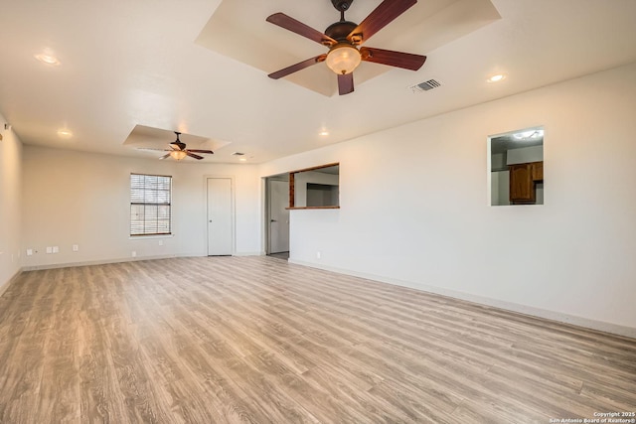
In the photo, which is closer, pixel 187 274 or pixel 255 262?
pixel 187 274

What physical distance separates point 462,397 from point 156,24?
3.40 meters

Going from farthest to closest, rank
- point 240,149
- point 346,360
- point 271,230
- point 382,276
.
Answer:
point 271,230, point 240,149, point 382,276, point 346,360

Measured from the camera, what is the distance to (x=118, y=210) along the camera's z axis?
266 inches

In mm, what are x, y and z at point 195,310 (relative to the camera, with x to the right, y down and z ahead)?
(-1518, 1217, 3373)

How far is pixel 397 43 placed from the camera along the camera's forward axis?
2535mm

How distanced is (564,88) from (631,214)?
147 cm

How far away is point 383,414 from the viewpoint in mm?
1611

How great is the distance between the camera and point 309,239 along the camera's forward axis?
6.33 m

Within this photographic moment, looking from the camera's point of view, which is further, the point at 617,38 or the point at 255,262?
the point at 255,262

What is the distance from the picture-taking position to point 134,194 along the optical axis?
277 inches

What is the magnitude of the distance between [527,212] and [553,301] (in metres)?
1.02

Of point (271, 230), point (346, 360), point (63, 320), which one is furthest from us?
point (271, 230)

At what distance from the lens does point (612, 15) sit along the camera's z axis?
1.98m

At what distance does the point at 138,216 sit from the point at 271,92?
19.3 feet

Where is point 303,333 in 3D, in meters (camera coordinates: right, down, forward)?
(-0.14, 1.21, 2.73)

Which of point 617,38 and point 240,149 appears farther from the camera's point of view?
point 240,149

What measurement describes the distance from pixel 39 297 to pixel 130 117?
290cm

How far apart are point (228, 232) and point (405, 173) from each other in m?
5.50

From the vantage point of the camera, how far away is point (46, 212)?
5.88m

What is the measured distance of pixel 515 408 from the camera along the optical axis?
1668 millimetres

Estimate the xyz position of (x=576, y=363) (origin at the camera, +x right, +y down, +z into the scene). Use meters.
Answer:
(2.04, 1.20, 2.15)

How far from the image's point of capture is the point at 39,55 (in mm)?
2445
